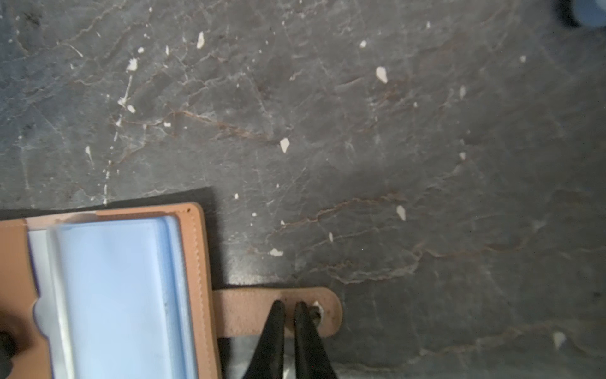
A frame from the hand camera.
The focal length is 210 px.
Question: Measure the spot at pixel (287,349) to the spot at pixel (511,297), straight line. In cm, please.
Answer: I get 10.0 centimeters.

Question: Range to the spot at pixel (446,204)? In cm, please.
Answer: About 9.1 centimeters.

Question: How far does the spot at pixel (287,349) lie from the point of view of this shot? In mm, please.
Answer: Roughly 102 millimeters from the viewpoint.

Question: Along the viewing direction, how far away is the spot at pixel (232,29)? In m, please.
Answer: That's 0.099 meters.

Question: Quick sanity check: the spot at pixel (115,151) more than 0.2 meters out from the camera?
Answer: No

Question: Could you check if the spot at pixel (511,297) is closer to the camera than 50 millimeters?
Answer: No

